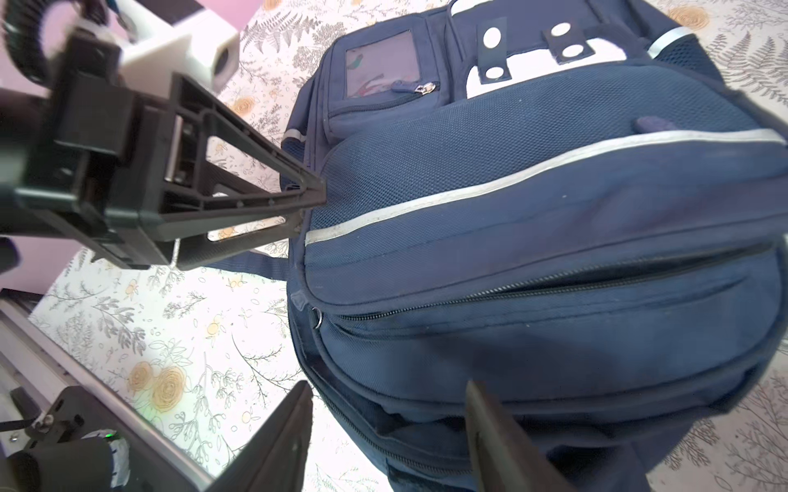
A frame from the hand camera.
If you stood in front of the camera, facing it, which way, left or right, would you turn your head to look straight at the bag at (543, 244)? Left
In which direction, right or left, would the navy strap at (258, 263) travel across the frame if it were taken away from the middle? Left
